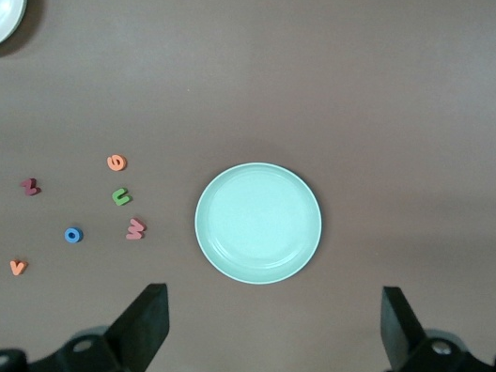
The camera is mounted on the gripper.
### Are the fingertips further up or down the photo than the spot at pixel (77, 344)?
up

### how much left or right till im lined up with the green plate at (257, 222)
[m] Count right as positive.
-0.057

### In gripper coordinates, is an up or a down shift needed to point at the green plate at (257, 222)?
down

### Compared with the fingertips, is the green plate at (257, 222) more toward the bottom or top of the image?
top

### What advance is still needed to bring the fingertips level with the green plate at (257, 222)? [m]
0.419

